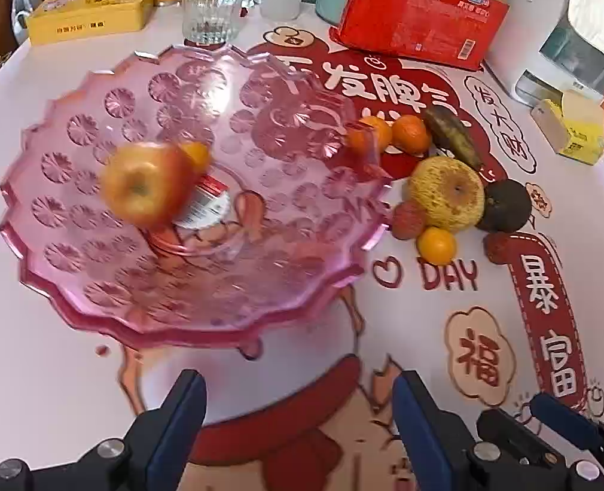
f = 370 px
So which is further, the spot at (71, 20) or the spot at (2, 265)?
The spot at (71, 20).
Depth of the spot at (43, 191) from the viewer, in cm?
21.6 centimeters.
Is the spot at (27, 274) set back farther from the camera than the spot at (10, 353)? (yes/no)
No.
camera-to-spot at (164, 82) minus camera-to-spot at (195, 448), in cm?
9.7 centimeters.
